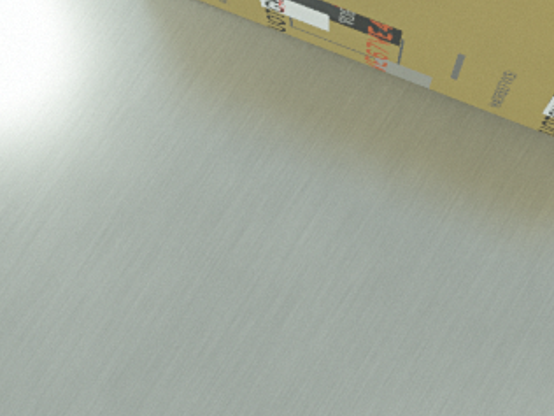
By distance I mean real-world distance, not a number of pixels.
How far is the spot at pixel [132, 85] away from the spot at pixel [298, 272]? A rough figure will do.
0.10 m

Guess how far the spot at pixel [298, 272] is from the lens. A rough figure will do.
0.42 m

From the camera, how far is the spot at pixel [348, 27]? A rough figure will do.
0.40 m

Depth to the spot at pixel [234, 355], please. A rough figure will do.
0.41 m

